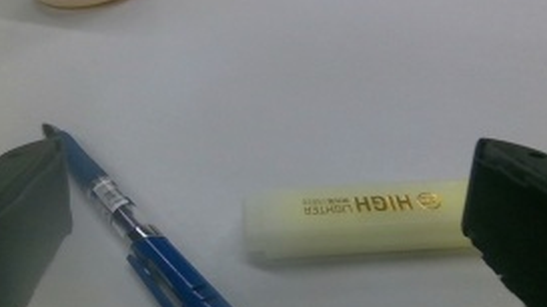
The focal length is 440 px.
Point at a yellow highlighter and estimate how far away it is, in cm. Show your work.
Pixel: (387, 217)
Endpoints: (354, 185), (359, 251)
Size in the image = sqrt((359 - 354)**2 + (251 - 185)**2) = 66 px
Actual size ~ 2.2 cm
Distance from the camera = focal length * actual size / size in the image = 440 * 2.2 / 66 = 14.7 cm
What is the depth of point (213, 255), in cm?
15.3
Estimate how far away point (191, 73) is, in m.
0.243
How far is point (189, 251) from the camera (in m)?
0.155
